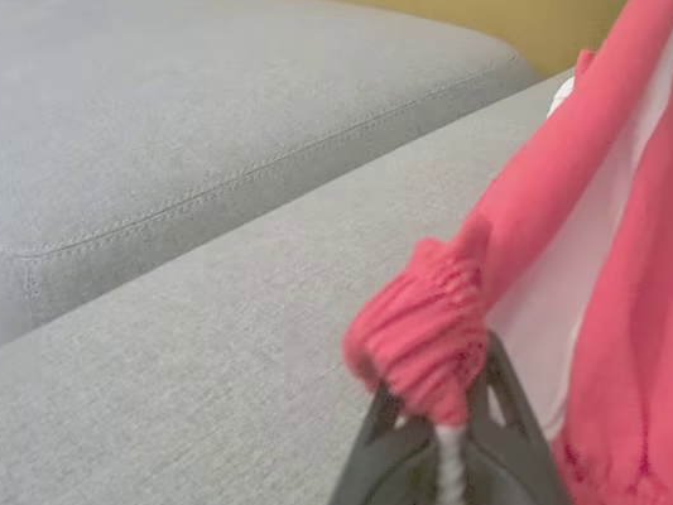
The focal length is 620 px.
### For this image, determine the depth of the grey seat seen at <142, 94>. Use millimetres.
~578mm

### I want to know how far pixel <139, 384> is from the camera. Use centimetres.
~22.9cm

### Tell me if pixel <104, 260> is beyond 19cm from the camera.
yes

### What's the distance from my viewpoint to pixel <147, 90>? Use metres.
~0.581m

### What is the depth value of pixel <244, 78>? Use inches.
~22.8in

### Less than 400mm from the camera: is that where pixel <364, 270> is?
yes

